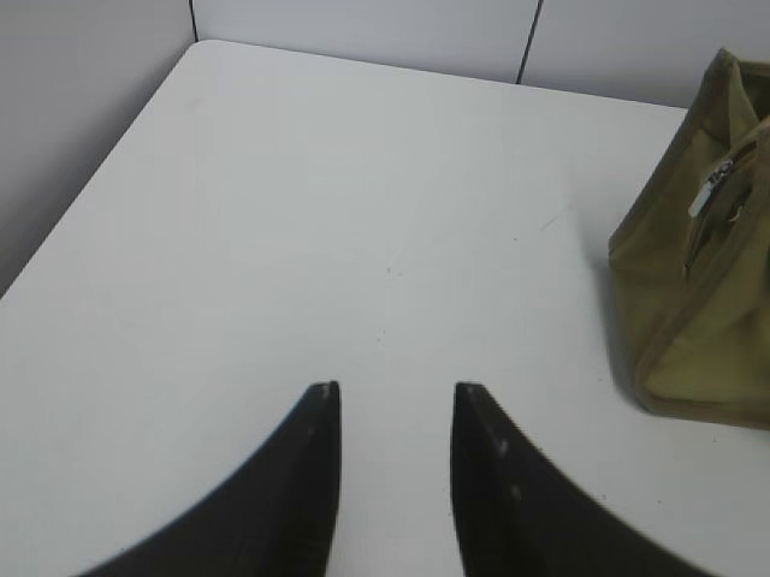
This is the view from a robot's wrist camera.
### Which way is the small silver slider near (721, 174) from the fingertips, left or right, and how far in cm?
The left/right gap between the gripper fingers and the small silver slider near (721, 174) measures 19.0 cm right.

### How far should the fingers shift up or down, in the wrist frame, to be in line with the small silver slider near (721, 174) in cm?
The up/down offset of the small silver slider near (721, 174) from the tool axis, in the gripper's frame, is 0.3 cm up.

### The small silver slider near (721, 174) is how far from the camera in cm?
From the viewpoint of this photo, the small silver slider near (721, 174) is 34.5 cm away.

